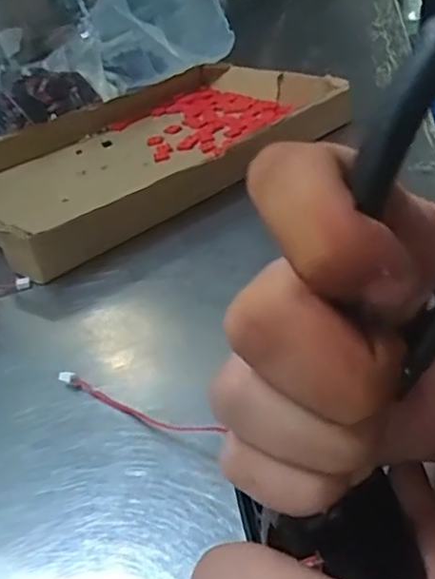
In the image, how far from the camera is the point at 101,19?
671 millimetres

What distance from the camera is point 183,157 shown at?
0.540 metres

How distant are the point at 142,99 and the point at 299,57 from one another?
0.806 meters

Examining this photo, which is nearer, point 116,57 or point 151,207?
point 151,207

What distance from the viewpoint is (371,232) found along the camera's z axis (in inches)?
4.93

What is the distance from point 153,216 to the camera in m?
0.435

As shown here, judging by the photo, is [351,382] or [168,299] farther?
[168,299]

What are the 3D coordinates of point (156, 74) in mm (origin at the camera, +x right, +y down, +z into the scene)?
(-77, -274, 768)

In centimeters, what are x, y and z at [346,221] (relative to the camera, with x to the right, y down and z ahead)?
(2.7, -1.4, 12.6)

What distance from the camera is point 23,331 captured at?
1.279ft

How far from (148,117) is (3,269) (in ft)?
0.869

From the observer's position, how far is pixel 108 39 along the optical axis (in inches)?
27.54

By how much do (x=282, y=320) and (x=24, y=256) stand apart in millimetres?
300

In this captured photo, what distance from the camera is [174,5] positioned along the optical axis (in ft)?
2.698

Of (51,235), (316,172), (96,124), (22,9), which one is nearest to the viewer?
(316,172)

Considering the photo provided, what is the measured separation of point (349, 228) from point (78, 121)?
53.3 centimetres

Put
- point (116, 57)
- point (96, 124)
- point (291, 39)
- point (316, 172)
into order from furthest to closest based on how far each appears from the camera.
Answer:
point (291, 39) → point (116, 57) → point (96, 124) → point (316, 172)

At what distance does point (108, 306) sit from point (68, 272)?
0.127ft

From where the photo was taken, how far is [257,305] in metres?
0.134

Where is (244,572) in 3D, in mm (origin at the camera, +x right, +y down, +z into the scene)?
(7, 75, 163)

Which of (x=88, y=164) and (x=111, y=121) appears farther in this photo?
(x=111, y=121)

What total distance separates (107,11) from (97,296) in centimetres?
42.0

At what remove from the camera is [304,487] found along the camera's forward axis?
0.488ft
